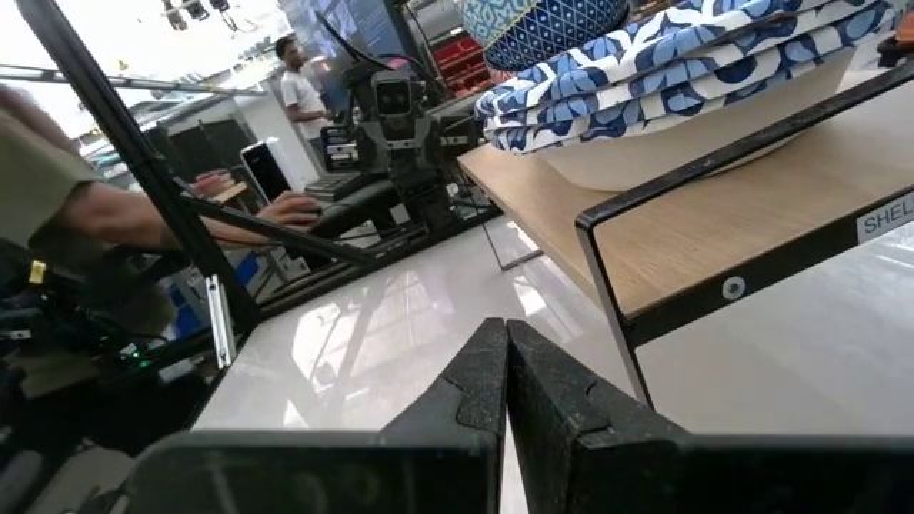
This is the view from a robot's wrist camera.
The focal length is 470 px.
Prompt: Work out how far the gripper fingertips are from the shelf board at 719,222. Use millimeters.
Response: About 100 mm.

